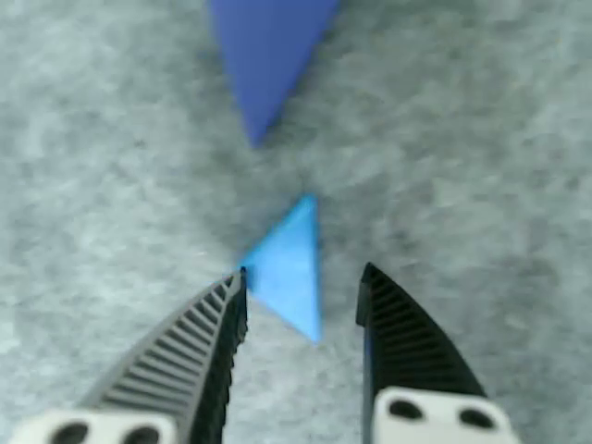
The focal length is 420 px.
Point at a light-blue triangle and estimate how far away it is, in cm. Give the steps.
Position in the image: (288, 264)
Endpoints: (248, 270), (318, 268)
Size in the image = sqrt((318 - 248)^2 + (270 - 268)^2) = 70 px
Physical size: about 2.0 cm
Distance = focal length * physical size / size in the image = 420 * 2.0 / 70 = 12.0 cm
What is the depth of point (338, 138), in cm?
11.1
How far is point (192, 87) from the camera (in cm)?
10.6
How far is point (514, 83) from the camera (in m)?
0.107
